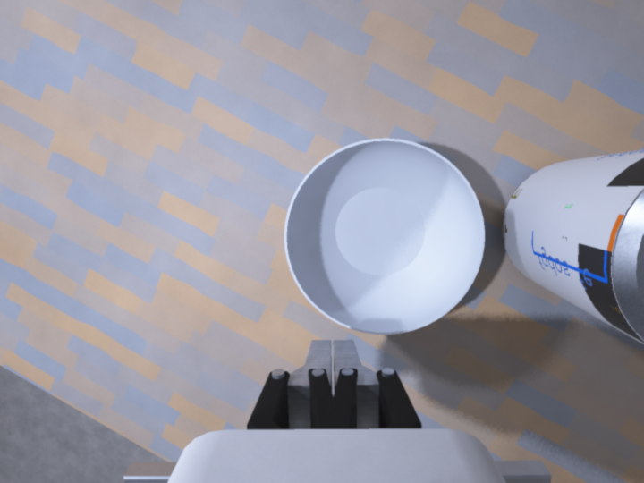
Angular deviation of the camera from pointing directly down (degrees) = 11°
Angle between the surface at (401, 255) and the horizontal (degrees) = 0°
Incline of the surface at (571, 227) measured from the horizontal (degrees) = 90°
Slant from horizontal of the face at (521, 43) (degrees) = 0°
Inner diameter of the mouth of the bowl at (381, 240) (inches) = 3.9 in
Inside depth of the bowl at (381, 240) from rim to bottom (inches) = 1.4 in
